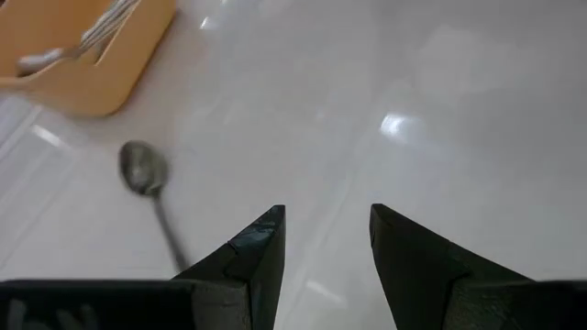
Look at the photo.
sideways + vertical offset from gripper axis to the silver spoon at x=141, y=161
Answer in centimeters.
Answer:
14.7 cm to the left / 2.9 cm down
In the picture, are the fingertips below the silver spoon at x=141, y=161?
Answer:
yes
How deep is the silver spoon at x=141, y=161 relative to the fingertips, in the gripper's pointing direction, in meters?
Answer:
roughly 0.151 m
